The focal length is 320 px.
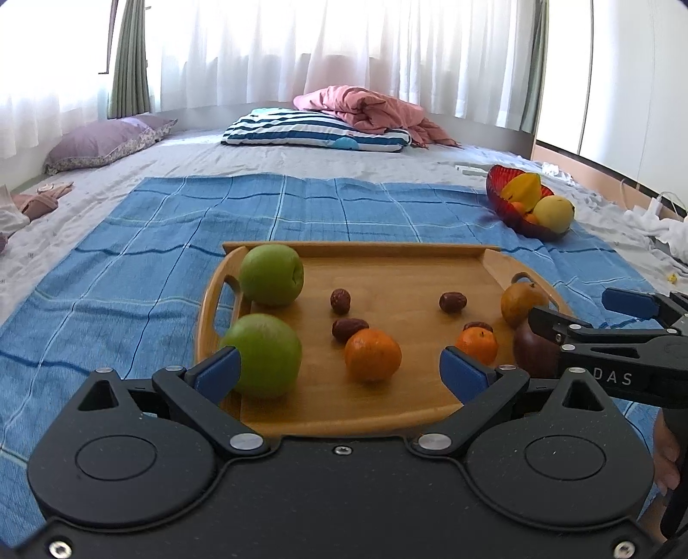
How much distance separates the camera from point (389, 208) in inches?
22.23

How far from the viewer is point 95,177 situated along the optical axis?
0.733 metres

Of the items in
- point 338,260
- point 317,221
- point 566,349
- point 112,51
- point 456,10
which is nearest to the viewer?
point 566,349

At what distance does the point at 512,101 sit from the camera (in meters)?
1.540

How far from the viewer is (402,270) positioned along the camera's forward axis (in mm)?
378

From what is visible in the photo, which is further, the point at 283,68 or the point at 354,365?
the point at 283,68

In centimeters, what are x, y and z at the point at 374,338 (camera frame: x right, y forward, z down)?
(2.3, 22.7, 4.8)

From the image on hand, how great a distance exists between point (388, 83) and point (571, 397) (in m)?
1.763

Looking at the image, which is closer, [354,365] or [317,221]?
[354,365]

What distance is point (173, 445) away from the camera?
53mm

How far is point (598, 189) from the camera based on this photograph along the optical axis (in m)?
1.082

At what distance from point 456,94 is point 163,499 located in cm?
192.4

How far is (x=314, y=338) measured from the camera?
0.892 ft

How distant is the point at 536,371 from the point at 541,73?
1.960 m

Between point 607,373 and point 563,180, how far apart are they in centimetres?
146.5

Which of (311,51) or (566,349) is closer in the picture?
(566,349)

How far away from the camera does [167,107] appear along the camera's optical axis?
1355mm

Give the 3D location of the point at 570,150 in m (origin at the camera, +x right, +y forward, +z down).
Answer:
(1.144, 1.224, -0.604)

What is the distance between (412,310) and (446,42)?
1.740 m

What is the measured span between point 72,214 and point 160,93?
4.036ft

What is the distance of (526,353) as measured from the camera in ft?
0.772

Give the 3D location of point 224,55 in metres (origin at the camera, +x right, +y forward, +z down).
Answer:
(-0.598, 1.282, -1.095)

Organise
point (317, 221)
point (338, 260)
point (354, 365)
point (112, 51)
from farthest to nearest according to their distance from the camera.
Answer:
point (112, 51) > point (317, 221) > point (338, 260) > point (354, 365)
